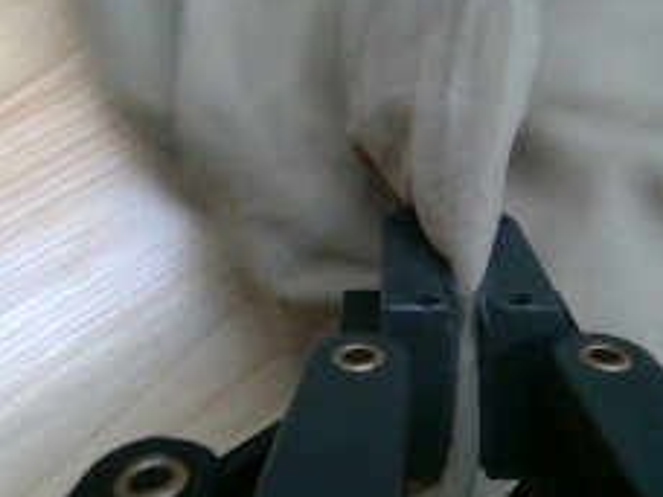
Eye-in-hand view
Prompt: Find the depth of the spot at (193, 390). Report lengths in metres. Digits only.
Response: 0.148

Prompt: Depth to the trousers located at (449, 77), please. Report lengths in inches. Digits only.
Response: 3.8

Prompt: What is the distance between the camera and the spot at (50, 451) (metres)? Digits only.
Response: 0.138

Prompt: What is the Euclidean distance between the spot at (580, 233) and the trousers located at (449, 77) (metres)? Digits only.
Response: 0.099

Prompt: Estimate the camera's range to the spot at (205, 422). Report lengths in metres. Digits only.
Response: 0.145

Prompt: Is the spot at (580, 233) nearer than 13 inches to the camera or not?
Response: Yes.

